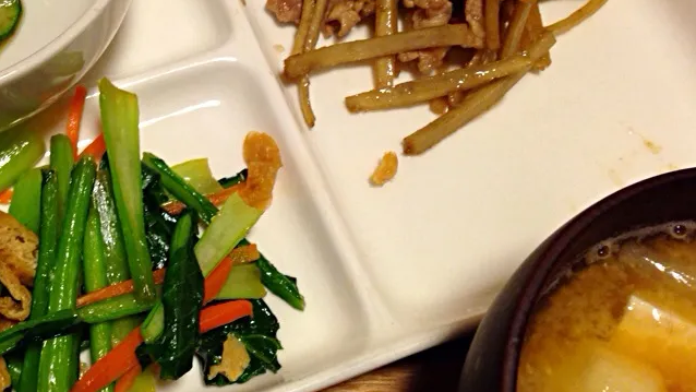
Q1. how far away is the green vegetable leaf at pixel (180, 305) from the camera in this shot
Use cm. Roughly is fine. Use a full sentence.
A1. The green vegetable leaf at pixel (180, 305) is at a depth of 27 cm.

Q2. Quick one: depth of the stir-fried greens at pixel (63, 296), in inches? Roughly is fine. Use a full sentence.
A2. The distance from the camera to the stir-fried greens at pixel (63, 296) is 11 in.

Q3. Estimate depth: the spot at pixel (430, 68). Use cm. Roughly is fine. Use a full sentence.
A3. In camera coordinates, the spot at pixel (430, 68) has a depth of 33 cm.

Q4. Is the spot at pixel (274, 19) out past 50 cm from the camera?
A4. no

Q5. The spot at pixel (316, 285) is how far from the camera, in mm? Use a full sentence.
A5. From where the picture was taken, the spot at pixel (316, 285) is about 295 mm away.

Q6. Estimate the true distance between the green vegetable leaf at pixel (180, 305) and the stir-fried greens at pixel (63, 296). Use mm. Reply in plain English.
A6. Straight-line distance, the green vegetable leaf at pixel (180, 305) to the stir-fried greens at pixel (63, 296): 32 mm.

